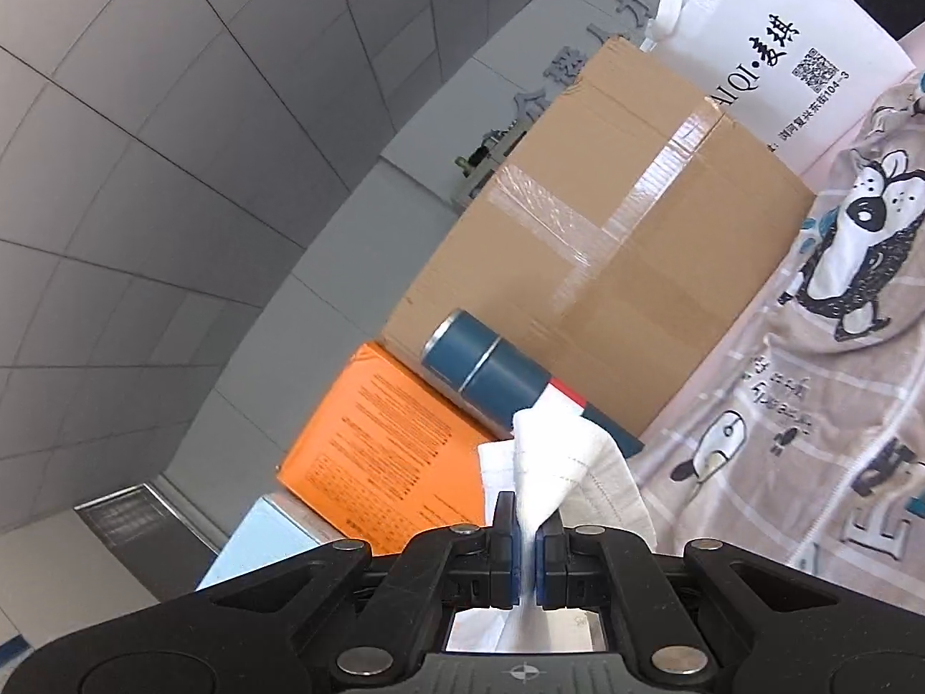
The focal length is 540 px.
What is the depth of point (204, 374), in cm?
371.8
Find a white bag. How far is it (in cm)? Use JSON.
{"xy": [751, 24], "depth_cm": 44.4}
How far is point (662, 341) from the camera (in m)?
0.513
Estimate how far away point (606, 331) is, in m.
0.515
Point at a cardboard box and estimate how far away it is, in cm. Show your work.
Position in the image: (636, 221)
Edge pixels: (493, 179), (708, 351)
Size in pixels = √((708 - 493)² + (351 - 179)²) = 275 px
Physical size ≈ 27.2 cm
Depth = focal length · physical size / size in pixels = 540 · 27.2 / 275 = 53.4 cm
